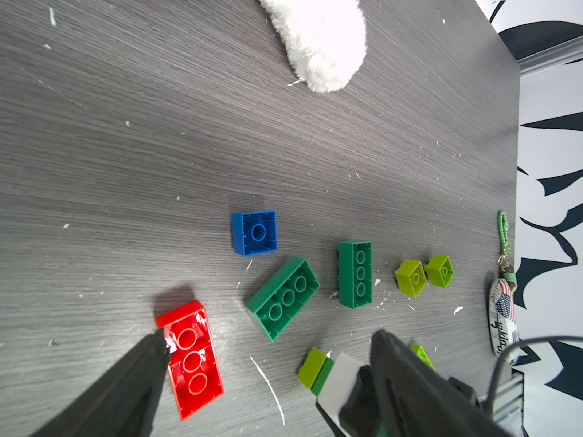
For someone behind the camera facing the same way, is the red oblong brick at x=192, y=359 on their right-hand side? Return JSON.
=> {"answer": "no"}
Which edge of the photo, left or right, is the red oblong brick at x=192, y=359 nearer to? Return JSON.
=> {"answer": "left"}
